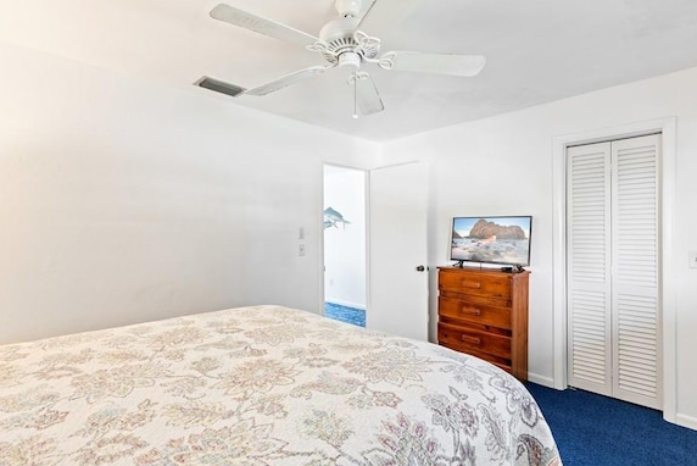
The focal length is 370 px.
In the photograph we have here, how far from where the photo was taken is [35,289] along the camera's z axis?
208 cm

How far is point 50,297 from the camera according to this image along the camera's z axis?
83.8 inches

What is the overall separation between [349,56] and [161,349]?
1441 mm

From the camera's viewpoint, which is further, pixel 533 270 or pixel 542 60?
pixel 533 270

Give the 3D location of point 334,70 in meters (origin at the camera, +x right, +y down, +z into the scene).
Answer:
(-0.09, -1.03, 2.32)

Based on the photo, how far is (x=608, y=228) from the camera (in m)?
2.80

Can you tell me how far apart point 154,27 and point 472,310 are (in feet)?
9.50

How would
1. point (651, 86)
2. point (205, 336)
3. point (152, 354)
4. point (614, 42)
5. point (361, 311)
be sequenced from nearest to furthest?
1. point (152, 354)
2. point (205, 336)
3. point (614, 42)
4. point (651, 86)
5. point (361, 311)

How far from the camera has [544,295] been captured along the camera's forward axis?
305cm

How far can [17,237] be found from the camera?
203 centimetres

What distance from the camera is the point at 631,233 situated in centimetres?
271

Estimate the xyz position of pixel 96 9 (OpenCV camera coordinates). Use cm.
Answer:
(-118, -105, 170)

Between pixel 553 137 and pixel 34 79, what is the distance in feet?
11.6

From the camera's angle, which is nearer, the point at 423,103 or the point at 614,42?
the point at 614,42

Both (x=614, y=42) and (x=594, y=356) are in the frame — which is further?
(x=594, y=356)

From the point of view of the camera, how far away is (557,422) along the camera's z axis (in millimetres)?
2418

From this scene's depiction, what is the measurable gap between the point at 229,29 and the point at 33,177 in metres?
1.42

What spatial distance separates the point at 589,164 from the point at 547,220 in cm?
51

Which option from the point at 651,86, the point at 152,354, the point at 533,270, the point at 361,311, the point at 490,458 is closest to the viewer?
the point at 490,458

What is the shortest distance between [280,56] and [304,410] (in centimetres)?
190

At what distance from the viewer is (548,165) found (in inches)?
118

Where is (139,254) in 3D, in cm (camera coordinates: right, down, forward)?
(-141, 14, 246)

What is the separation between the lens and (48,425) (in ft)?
2.91
